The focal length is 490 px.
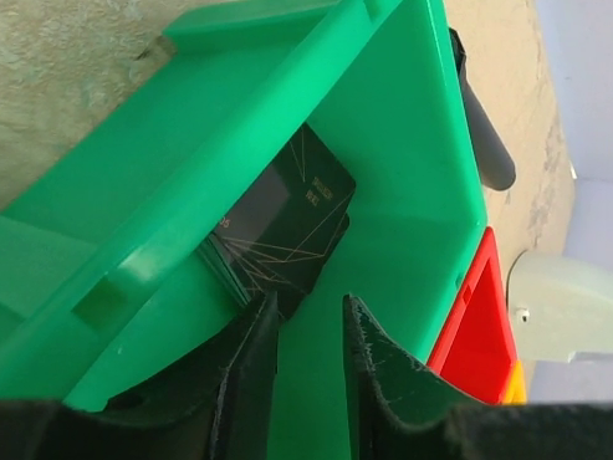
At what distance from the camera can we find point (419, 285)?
18.4 centimetres

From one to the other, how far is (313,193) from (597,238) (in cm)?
72.6

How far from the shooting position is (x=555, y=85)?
584 mm

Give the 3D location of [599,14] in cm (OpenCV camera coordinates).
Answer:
(30.6, -22.5, 48.1)

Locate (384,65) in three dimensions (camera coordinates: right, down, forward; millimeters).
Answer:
(25, -53, 153)

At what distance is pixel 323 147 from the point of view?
0.641 ft

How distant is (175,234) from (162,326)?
0.335 ft

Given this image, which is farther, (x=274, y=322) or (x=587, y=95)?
(x=587, y=95)

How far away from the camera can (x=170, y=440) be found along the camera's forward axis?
0.167ft

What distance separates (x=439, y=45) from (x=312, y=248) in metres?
0.092

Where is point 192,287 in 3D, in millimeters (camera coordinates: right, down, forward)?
(-42, 21, 181)

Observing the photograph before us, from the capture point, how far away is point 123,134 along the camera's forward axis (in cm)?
13.4

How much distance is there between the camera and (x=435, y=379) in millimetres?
85

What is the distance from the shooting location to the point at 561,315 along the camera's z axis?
1.638 feet

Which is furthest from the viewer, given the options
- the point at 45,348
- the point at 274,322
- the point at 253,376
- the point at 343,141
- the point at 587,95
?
the point at 587,95

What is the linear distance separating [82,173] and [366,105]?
95mm

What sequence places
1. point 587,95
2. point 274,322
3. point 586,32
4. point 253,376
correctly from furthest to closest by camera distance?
point 587,95, point 586,32, point 274,322, point 253,376

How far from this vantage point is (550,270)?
51.4cm

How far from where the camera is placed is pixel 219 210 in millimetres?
87

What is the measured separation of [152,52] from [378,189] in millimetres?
102

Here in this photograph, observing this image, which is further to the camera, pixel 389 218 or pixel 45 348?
pixel 389 218

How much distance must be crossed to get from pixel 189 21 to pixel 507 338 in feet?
0.728

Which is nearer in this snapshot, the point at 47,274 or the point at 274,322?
the point at 47,274
